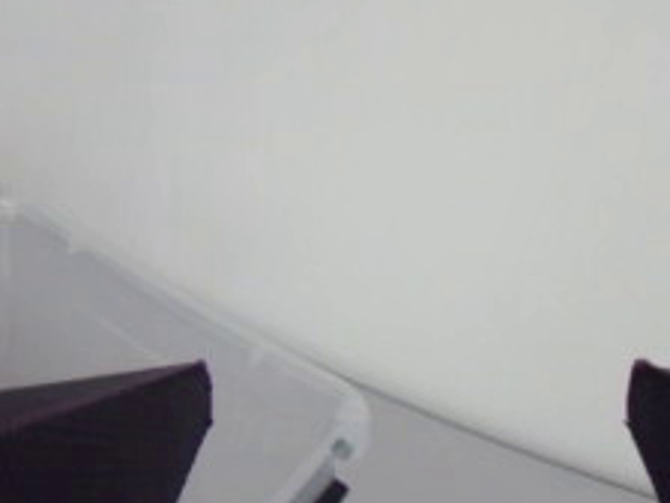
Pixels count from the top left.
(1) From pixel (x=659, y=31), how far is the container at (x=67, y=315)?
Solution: 46.8 cm
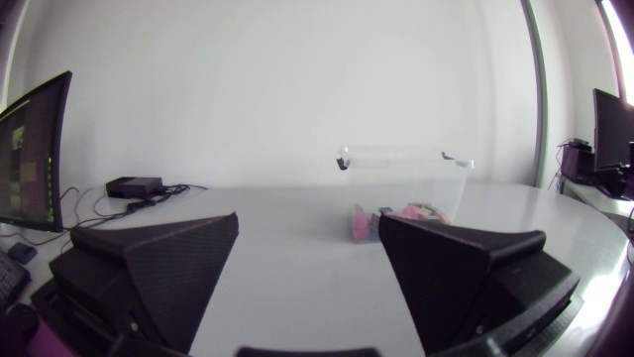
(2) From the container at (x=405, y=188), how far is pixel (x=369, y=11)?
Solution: 70.1 cm
